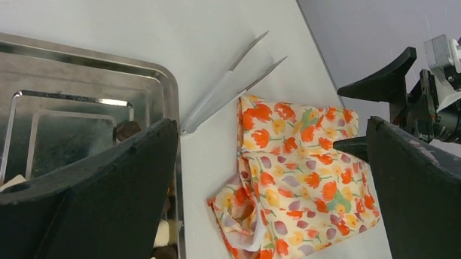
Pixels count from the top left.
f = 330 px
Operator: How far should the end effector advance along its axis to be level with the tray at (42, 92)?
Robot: About 0.152 metres, forward only.
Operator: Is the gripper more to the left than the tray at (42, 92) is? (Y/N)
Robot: N
